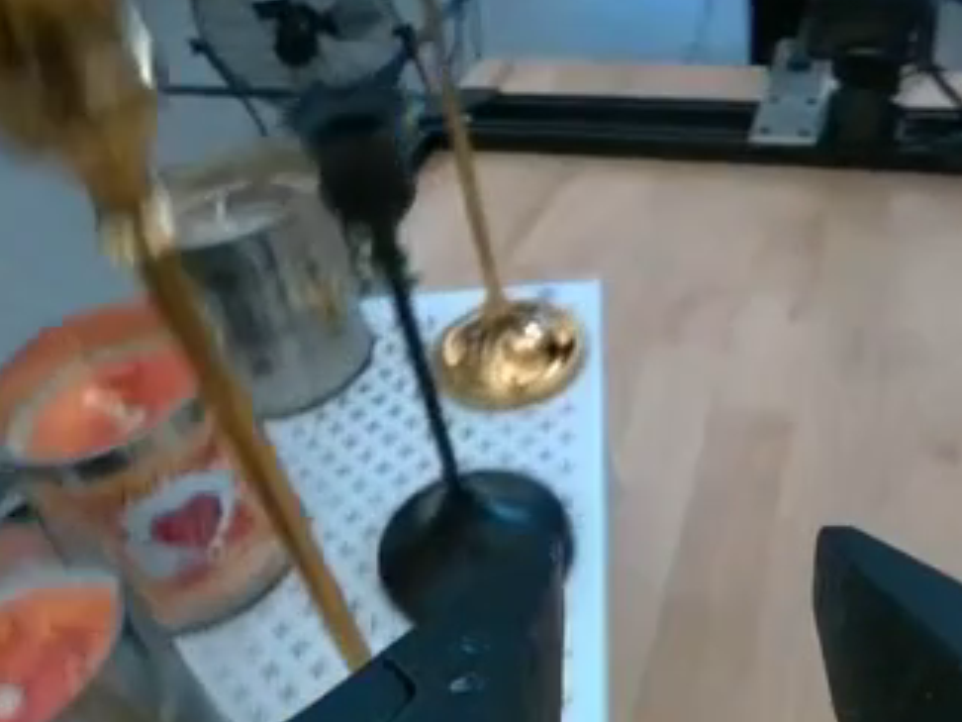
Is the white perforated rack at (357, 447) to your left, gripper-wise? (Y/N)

Y

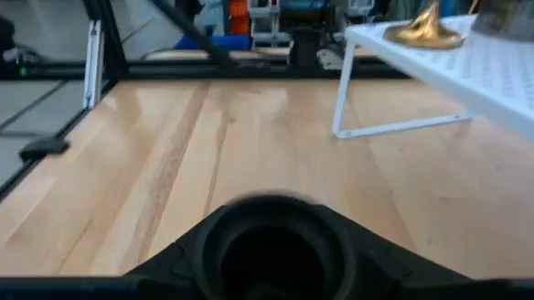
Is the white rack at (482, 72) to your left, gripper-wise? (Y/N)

N

